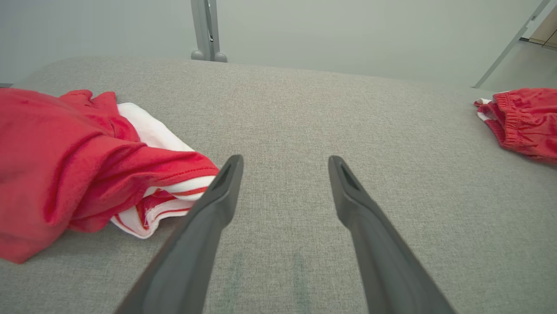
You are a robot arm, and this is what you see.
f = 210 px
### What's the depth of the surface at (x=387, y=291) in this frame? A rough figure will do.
The surface at (x=387, y=291) sits about 5 cm away.

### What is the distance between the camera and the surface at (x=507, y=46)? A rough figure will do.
Depth: 64 cm.

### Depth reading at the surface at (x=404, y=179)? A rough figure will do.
Roughly 23 cm.

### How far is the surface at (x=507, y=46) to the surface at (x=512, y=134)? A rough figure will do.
The distance is about 62 cm.

